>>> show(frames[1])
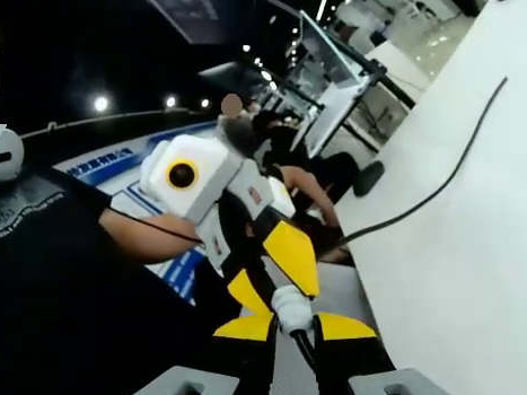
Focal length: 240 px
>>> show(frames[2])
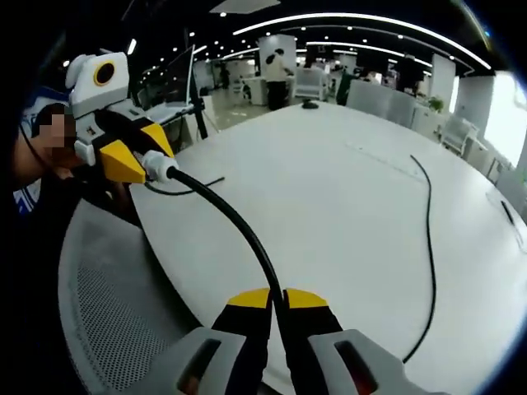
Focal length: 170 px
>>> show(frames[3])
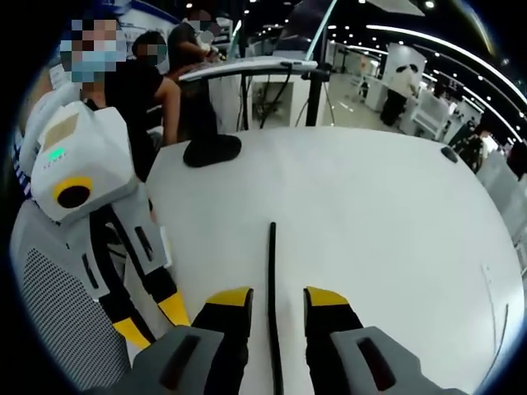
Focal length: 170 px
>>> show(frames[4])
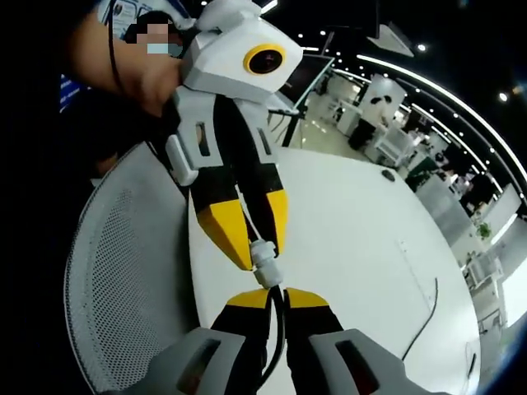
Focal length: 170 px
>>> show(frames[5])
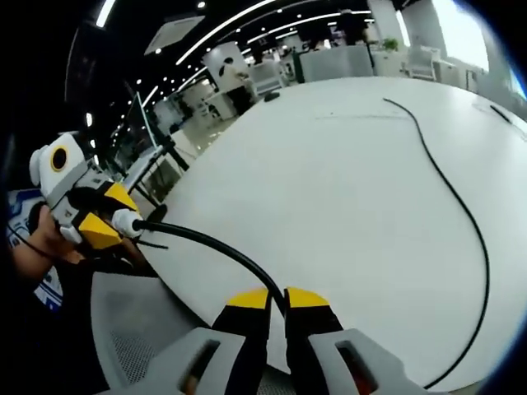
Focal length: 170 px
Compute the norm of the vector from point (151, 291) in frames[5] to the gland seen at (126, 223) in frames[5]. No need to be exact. Around 11 inches
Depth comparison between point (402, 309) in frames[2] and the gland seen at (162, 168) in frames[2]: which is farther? Point (402, 309) in frames[2]
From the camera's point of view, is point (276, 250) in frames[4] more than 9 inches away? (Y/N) N
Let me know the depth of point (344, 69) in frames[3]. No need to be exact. Around 144 inches
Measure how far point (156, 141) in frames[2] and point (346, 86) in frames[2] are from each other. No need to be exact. Around 108 inches
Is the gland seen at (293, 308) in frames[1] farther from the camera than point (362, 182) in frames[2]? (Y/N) N
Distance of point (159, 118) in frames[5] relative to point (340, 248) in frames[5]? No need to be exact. Around 236 inches
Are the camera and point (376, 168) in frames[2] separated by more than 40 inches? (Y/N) N
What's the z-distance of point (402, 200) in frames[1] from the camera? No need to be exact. Around 15 inches
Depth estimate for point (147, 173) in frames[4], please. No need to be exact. Around 9 inches
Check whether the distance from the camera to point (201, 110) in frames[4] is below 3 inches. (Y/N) N
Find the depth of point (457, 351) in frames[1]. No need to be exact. Around 5 inches
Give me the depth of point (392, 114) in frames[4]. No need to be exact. Around 152 inches
